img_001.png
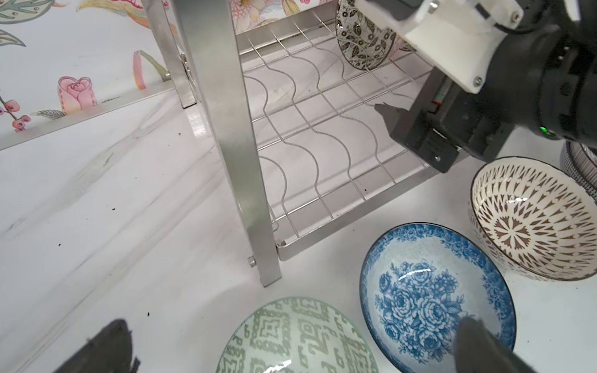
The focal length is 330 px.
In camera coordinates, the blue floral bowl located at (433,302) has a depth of 31.5 cm.
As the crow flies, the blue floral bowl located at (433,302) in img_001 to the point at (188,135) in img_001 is 33.6 cm.
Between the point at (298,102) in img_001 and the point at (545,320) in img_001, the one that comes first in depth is the point at (545,320) in img_001.
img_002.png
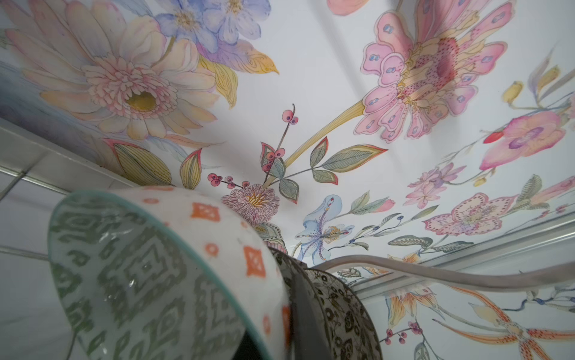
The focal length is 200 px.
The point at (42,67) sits 15.1 cm from the camera.
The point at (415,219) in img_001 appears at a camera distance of 36.5 cm.
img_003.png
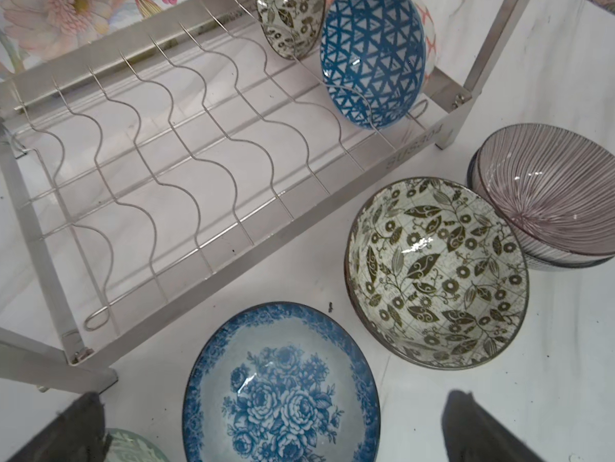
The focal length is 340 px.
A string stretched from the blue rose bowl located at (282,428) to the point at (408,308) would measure 12.2 cm.
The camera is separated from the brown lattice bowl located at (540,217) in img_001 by 34.1 cm.
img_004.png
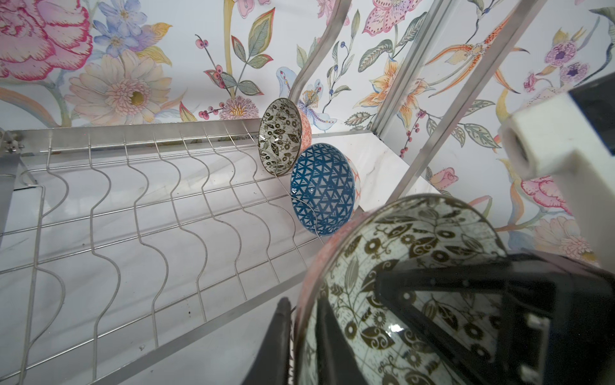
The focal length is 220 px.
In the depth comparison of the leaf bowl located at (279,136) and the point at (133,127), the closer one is the point at (133,127).
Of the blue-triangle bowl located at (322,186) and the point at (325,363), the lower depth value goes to the point at (325,363).
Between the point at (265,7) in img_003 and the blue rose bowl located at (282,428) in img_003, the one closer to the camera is the blue rose bowl located at (282,428) in img_003.
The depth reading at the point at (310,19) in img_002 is 15.8 cm.
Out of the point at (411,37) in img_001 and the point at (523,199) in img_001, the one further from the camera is the point at (523,199) in img_001.
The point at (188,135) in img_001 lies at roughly 43.0 cm from the camera.
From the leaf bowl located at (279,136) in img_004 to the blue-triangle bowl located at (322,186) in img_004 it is 15.6 cm.
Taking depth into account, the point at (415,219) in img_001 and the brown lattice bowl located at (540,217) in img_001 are 12.1 cm apart.
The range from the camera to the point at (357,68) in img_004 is 56.1 cm.
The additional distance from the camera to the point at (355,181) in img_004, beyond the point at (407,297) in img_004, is 12.5 cm.
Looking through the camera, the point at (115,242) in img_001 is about 35.8 cm away.
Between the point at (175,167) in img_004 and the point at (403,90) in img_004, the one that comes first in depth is the point at (175,167) in img_004.
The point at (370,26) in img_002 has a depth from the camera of 16.6 cm.
